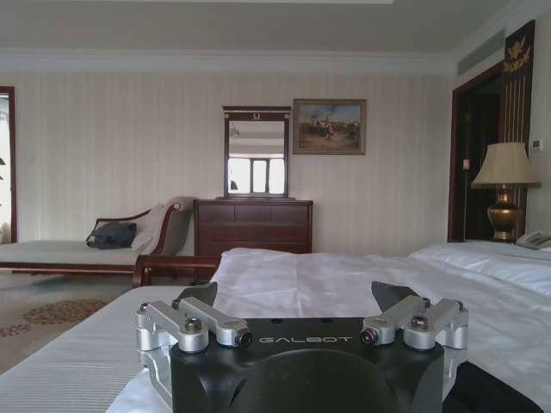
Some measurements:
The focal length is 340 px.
Q1. Tell me: the spot at (30,21) or the bed seen at (293,275), which is nearer the camera? Answer in a sentence.
A1. The bed seen at (293,275) is closer to the camera.

Q2. Which has the lower depth value, the spot at (74,134) or the spot at (194,13)? Answer in a sentence.
A2. The spot at (194,13) is nearer the lens.

Q3. Report the depth value at the spot at (492,126). Answer in a sentence.
A3. The spot at (492,126) sits about 343 cm away.

Q4. The spot at (24,335): less than 500 cm from camera? (yes/no)
A4. Yes.

Q5. What's the depth of the spot at (88,321) in this frame? Tell me briefly.
A5. Looks like 127 cm.

